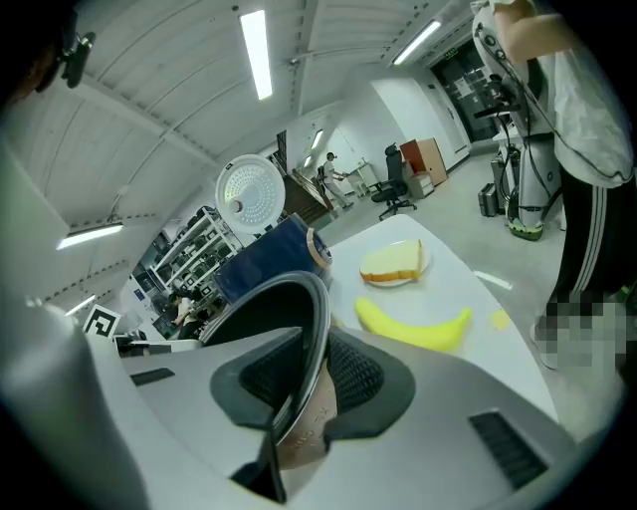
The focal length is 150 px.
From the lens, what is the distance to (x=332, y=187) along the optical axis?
159.42 inches

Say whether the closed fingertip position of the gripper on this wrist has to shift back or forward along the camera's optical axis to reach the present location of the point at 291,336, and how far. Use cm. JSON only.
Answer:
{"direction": "back", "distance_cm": 2.0}

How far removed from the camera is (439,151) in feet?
6.96

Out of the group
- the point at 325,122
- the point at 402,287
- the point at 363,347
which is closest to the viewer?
the point at 363,347

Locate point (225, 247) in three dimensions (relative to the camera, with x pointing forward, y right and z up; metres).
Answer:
(2.657, -1.755, 0.086)

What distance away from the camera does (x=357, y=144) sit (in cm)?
333.2

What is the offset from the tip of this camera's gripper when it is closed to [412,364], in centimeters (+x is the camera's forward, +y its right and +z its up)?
(-5.4, 5.1, 0.2)

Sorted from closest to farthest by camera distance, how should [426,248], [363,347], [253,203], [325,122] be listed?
[363,347]
[426,248]
[253,203]
[325,122]

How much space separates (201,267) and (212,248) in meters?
0.47

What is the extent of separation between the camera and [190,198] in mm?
2792

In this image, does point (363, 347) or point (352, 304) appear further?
point (352, 304)

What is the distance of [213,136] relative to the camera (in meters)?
1.92

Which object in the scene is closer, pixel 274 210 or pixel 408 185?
pixel 274 210

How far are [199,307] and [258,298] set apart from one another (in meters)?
3.04

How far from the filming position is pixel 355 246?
519 millimetres

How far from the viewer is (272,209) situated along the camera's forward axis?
0.48 metres

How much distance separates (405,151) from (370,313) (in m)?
3.33

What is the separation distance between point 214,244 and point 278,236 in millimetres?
3107

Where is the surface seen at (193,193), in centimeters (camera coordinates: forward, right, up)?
(271.3, -276.2, 131.4)

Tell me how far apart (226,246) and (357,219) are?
2.80 m

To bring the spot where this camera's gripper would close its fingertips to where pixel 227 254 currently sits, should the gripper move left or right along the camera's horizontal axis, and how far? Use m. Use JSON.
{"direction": "left", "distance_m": 1.714}

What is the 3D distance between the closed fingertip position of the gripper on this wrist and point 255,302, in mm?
108

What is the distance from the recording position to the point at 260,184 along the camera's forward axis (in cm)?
45.7

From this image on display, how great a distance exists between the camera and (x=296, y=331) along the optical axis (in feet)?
0.31

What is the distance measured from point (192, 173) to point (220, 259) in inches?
75.87

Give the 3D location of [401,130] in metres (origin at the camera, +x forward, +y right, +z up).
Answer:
(2.100, 1.574, 2.229)

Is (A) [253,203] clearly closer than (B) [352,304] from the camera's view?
No
